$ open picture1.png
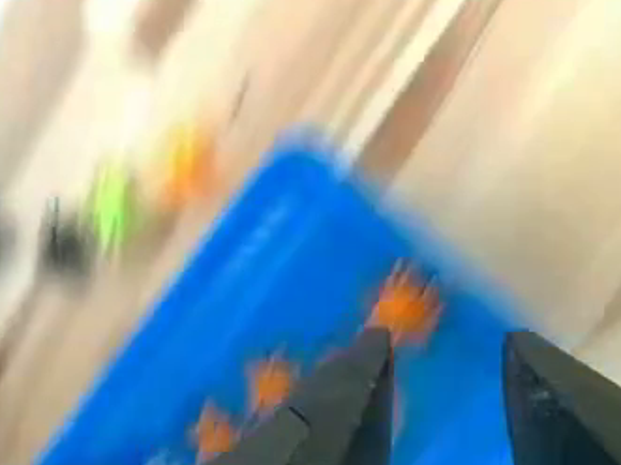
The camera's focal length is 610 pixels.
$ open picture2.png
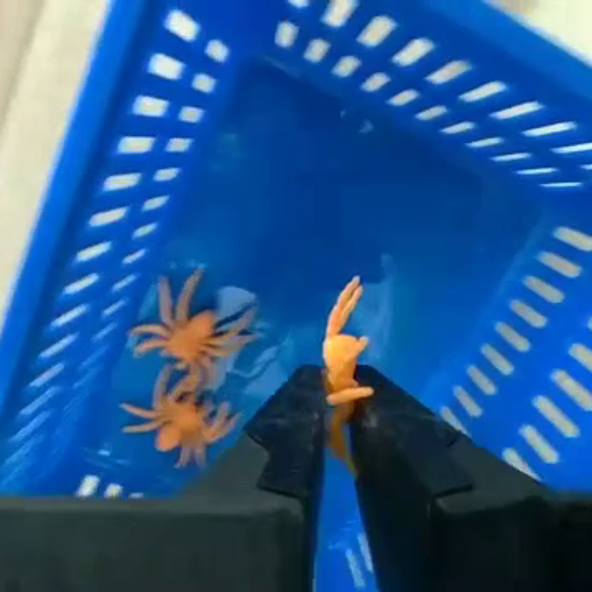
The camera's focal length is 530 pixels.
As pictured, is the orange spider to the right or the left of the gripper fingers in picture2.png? left
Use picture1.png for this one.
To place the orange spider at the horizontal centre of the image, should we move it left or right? left
